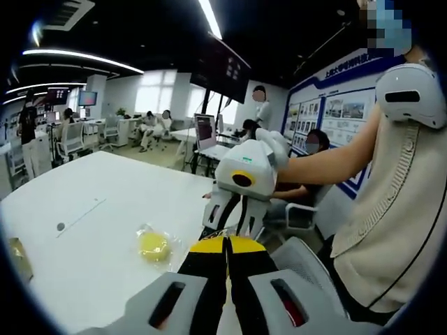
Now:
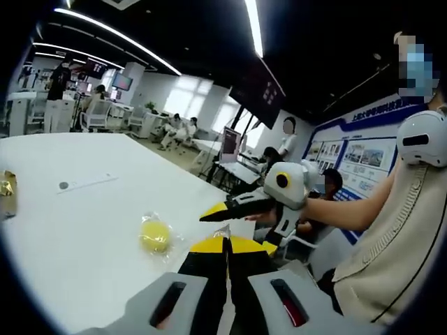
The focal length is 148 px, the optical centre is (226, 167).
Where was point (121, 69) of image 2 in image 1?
[84, 85]
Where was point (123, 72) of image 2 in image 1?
[86, 88]
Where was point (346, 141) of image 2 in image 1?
[323, 98]
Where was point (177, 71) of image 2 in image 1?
[139, 70]
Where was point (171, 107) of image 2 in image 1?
[142, 107]
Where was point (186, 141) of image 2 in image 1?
[165, 135]
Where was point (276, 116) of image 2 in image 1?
[245, 88]
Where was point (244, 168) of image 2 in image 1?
[225, 149]
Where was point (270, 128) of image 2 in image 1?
[242, 102]
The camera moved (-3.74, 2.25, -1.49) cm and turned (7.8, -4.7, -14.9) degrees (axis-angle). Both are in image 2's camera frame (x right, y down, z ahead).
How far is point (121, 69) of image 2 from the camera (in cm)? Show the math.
In image 1: (84, 85)
Lens distortion: too large to triangulate
Depth by eye ≈ 424.8 cm
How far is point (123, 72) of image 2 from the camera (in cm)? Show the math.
In image 1: (86, 88)
Lens distortion: too large to triangulate
Depth by eye ≈ 419.4 cm
